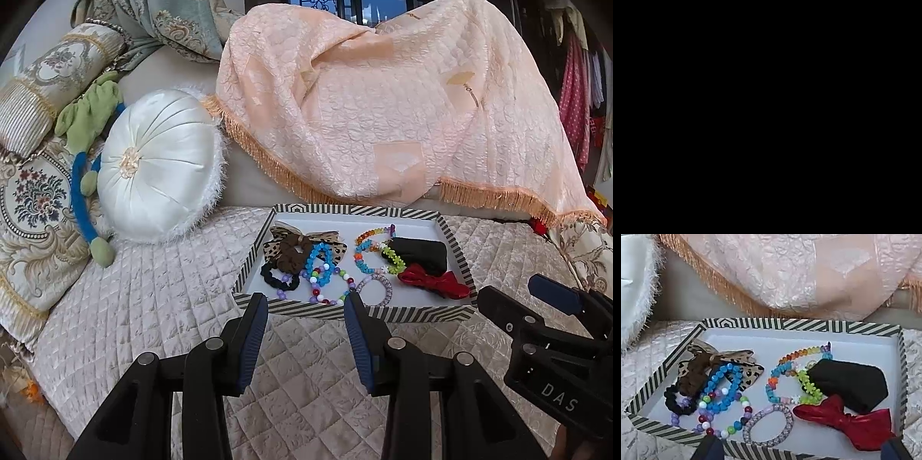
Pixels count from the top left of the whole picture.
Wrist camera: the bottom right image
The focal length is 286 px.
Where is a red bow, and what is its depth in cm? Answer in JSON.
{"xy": [849, 421], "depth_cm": 28.4}
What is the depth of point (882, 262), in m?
0.371
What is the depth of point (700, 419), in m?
0.320
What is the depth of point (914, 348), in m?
0.404
